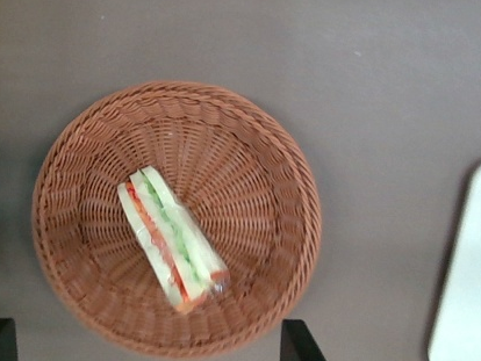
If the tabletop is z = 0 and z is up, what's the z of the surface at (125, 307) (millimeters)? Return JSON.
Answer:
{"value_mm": 26}
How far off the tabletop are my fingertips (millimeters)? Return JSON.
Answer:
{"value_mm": 340}
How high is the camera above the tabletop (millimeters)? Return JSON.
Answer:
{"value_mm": 488}
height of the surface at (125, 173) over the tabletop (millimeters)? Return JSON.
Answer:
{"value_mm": 17}
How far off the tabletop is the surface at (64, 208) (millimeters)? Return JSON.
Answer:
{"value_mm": 29}
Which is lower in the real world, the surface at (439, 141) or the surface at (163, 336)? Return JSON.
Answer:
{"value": "surface at (439, 141)"}
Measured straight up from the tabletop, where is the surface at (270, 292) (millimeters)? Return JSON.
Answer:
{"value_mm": 41}
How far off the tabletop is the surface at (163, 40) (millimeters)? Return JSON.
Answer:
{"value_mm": 0}
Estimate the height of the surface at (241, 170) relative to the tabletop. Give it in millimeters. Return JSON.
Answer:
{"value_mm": 17}
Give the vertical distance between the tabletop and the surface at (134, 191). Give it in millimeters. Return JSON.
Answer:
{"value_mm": 47}
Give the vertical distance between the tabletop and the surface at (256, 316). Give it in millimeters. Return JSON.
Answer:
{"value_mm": 49}
